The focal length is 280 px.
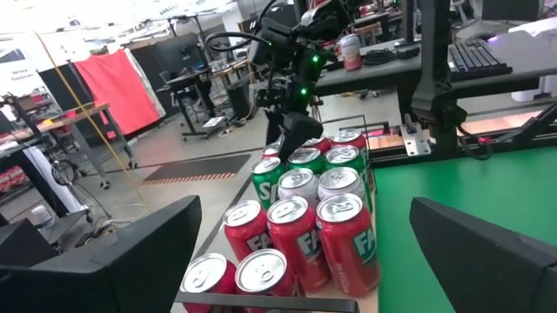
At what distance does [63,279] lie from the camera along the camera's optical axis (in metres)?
0.047

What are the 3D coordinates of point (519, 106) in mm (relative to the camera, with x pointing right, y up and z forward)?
(2042, 448, 2384)

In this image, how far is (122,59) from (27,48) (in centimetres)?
128.9

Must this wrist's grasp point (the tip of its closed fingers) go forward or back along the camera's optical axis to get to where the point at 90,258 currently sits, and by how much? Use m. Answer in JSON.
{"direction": "back", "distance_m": 0.050}

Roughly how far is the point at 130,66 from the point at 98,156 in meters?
1.904

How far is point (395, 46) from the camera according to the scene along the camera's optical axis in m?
1.120

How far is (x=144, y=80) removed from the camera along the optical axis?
205.37 inches

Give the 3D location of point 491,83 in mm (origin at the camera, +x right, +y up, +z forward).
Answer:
(619, 220, 819)

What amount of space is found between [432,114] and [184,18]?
531.3 centimetres

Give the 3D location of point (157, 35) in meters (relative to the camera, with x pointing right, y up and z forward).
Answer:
(-2.249, 2.264, 5.115)

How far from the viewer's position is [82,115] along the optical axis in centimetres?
332.1

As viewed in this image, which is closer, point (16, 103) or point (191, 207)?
point (191, 207)

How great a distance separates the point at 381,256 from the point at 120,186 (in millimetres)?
3777

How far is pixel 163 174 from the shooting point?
11.446 ft

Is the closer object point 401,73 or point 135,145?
point 401,73

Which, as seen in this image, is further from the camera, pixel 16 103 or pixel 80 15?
pixel 80 15

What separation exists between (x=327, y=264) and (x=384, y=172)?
36.3 cm

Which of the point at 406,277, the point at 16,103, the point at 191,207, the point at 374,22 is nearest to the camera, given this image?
the point at 191,207

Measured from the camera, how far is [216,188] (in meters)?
2.758

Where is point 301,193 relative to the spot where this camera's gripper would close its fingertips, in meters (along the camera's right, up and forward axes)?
(0.019, -0.030, 0.292)

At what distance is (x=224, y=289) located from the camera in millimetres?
286

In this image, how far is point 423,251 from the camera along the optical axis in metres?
0.099

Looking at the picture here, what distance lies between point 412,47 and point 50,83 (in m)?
5.216

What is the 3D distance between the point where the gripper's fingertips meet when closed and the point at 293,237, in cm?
24.4

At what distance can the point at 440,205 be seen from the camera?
0.095 m

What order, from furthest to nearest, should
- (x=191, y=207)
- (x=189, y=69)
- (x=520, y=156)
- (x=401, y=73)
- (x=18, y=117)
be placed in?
(x=189, y=69) > (x=18, y=117) > (x=401, y=73) > (x=520, y=156) > (x=191, y=207)

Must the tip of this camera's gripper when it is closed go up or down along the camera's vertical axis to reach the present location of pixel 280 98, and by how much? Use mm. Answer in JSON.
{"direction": "up", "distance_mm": 125}
